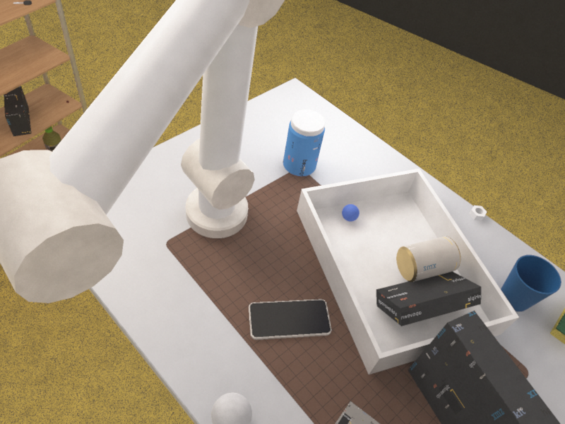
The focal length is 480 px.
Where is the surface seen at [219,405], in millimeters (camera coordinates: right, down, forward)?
(-101, 309, 773)

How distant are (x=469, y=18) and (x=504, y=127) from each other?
0.839 metres

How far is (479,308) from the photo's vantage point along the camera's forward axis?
101.0cm

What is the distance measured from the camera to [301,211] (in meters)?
1.096

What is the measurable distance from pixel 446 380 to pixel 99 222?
2.051 ft

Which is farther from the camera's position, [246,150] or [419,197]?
[246,150]

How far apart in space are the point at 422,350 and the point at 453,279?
0.583 feet

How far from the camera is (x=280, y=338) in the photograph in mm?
918

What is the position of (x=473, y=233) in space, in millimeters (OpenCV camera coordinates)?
(451, 51, 1143)

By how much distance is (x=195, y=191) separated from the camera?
107.8 cm

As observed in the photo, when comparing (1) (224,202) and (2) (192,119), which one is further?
(2) (192,119)

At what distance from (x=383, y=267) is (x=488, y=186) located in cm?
182.0

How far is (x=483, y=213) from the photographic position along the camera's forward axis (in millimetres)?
1164

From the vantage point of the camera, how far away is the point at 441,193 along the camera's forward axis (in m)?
1.215

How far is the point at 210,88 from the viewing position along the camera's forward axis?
79.8 centimetres

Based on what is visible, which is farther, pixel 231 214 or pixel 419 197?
pixel 419 197

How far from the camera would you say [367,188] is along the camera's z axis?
1.131 metres
